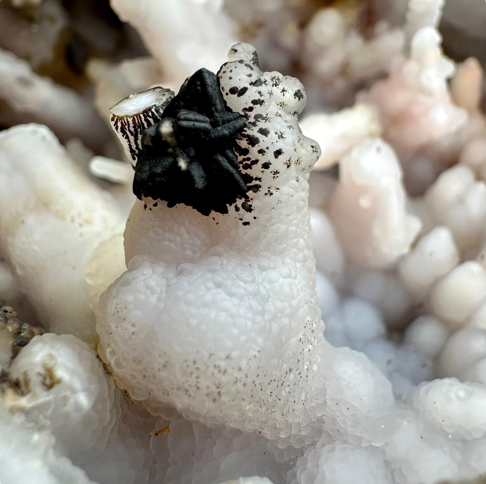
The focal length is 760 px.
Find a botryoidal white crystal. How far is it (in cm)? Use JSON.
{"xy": [237, 292], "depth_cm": 3.1}
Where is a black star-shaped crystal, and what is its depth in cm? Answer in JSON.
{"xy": [193, 150], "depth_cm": 3.0}
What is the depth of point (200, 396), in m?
0.031
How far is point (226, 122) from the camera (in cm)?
3.0
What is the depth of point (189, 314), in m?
0.031
